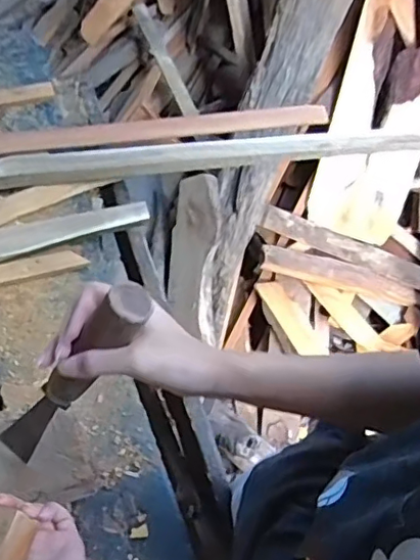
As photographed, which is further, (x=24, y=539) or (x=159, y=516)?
(x=159, y=516)

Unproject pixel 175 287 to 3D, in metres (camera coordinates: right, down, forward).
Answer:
(-0.084, 0.026, 1.352)

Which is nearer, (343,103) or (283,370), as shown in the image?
(283,370)

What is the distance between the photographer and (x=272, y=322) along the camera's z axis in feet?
4.465

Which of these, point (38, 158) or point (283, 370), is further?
point (38, 158)

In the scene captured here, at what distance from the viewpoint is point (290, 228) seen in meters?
1.361

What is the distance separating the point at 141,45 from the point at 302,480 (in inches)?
58.09

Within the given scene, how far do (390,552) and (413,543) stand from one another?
0.059 feet

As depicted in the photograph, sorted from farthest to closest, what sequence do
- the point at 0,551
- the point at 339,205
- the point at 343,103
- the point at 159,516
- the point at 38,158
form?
the point at 339,205
the point at 343,103
the point at 38,158
the point at 159,516
the point at 0,551

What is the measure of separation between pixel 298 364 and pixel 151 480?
37.2cm

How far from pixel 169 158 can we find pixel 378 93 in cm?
61.5

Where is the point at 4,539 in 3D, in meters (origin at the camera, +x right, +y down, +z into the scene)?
(-0.140, 0.177, 0.364)

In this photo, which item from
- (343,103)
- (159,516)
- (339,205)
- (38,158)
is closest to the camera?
(159,516)

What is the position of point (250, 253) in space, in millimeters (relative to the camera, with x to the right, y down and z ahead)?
(95, -53, 1475)

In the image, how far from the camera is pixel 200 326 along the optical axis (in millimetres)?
1325

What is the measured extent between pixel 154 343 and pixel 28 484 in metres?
0.252

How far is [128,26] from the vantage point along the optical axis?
1641 mm

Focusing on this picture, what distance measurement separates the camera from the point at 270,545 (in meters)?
0.399

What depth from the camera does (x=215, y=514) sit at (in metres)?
0.757

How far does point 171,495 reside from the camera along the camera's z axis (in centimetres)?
70.2

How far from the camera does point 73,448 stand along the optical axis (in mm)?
550

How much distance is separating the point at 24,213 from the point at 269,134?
39.2cm

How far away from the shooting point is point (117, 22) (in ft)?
5.368
